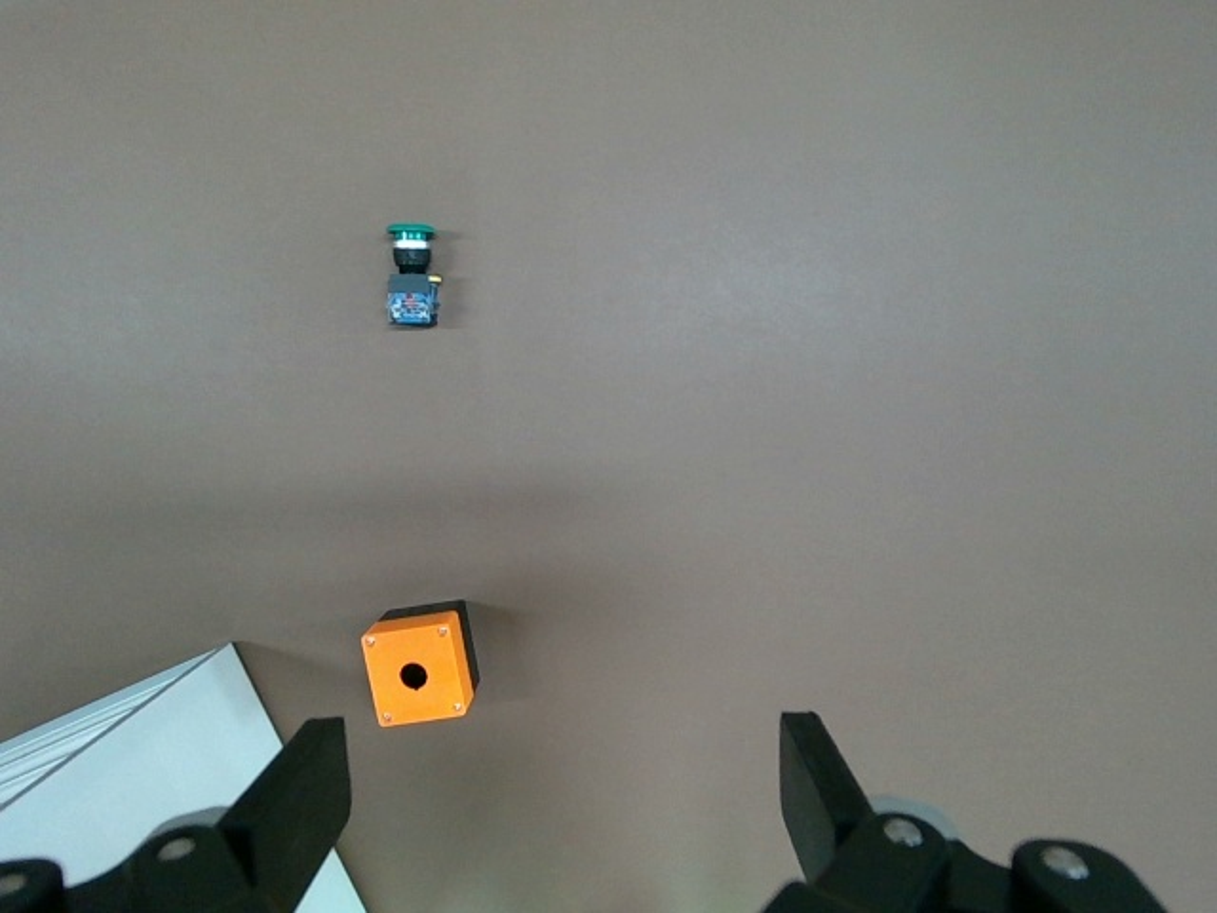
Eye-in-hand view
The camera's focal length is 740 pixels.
the orange box measured width ... 0.084 metres
